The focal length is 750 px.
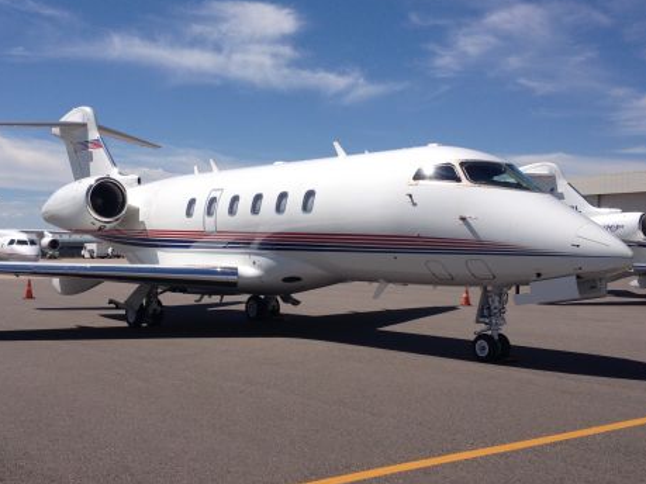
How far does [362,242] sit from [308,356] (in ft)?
6.11

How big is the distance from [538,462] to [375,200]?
591cm

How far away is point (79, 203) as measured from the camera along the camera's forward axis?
1615 centimetres

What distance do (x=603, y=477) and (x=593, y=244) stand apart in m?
4.16

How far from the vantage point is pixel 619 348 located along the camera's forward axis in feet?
36.5

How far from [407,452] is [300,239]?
6.62 meters

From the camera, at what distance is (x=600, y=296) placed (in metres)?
8.80

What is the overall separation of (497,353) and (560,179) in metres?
16.7

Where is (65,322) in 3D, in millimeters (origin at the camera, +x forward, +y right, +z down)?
(14320, -4932, 1550)

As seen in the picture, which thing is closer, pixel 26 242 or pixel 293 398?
pixel 293 398

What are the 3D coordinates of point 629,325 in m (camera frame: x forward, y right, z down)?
(14.54, 5.86, 1.60)

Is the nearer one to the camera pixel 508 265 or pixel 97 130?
pixel 508 265

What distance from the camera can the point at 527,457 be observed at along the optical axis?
5298 mm

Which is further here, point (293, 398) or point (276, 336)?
point (276, 336)

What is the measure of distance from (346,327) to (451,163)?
184 inches

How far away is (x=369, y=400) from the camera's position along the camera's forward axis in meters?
7.18

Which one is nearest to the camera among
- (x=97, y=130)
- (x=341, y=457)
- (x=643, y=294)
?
(x=341, y=457)

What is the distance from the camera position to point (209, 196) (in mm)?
14109

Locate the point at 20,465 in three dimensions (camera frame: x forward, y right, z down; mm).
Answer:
(4993, -2021, 1490)

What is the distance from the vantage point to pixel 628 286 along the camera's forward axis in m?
27.9

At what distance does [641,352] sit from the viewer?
10710 millimetres

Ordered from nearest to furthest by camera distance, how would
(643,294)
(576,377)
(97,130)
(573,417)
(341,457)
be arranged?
(341,457), (573,417), (576,377), (97,130), (643,294)

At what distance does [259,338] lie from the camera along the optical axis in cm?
1206
